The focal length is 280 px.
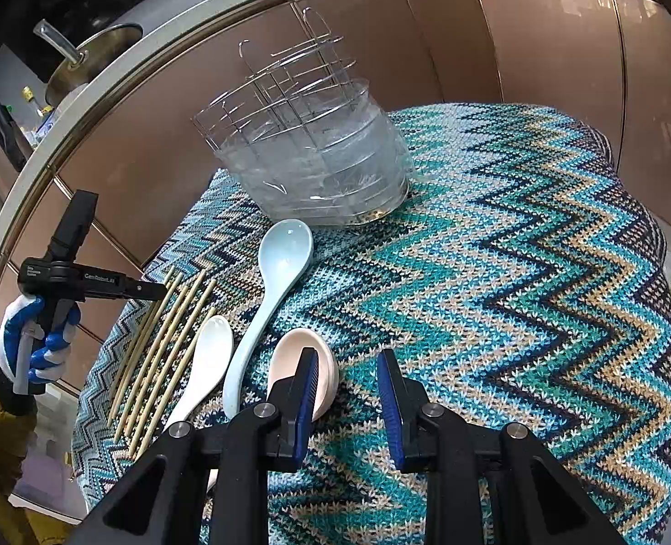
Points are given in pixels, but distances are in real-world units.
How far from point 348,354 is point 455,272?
7.8 centimetres

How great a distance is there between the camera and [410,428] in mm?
68

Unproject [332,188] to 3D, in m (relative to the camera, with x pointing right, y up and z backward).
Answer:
(-0.002, 0.057, -0.186)

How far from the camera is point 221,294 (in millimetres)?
239

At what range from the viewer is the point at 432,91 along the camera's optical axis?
0.609 meters

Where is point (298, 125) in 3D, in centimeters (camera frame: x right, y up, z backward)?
(-2.2, 8.8, -15.1)

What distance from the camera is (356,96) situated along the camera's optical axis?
5.69 inches

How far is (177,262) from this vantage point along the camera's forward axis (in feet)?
1.108

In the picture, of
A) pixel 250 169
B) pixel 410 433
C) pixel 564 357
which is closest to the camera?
pixel 410 433

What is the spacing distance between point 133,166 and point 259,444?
56.3 cm

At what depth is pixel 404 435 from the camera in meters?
0.066

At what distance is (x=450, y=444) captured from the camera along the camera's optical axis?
0.058m

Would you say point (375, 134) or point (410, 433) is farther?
point (375, 134)

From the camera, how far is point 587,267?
0.373 ft

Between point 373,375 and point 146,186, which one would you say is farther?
point 146,186

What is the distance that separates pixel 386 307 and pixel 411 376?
45 millimetres

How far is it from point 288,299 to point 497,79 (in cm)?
98.9
